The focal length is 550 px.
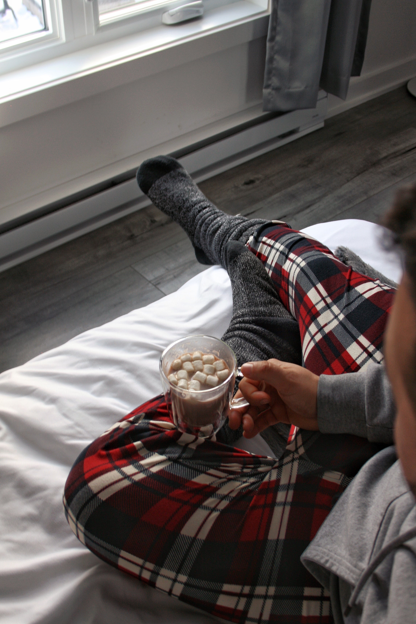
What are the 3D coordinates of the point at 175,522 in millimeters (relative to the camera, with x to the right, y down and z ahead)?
(-40, 259, 676)

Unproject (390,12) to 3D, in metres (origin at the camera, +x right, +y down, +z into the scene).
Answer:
(0.74, -1.21, 2.24)

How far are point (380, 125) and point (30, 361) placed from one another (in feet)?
5.97

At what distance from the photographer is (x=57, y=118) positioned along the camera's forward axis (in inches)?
62.6

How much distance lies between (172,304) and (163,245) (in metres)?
0.63

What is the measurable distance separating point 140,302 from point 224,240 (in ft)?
1.39

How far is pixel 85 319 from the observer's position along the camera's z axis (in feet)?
4.98

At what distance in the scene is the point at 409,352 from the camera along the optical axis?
1.24ft

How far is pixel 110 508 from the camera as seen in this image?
2.25 ft

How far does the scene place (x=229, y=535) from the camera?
67 cm

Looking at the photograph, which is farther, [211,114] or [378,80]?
[378,80]

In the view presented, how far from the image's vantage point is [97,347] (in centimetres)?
103

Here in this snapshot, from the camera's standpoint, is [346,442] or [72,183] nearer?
[346,442]

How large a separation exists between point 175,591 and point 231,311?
565mm

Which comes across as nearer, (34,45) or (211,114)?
(34,45)

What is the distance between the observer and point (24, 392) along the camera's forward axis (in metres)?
0.93

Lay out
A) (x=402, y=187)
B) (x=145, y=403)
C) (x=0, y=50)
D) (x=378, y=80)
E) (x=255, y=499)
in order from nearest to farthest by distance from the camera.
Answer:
(x=402, y=187) → (x=255, y=499) → (x=145, y=403) → (x=0, y=50) → (x=378, y=80)

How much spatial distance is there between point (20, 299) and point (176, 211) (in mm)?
534

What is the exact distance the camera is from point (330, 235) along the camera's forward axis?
1.28m

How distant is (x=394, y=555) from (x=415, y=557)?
29mm

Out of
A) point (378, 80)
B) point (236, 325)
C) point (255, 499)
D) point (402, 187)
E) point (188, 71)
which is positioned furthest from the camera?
point (378, 80)

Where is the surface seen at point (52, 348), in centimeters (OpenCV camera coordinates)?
(-41, 9, 144)

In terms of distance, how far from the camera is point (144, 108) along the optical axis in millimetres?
1769
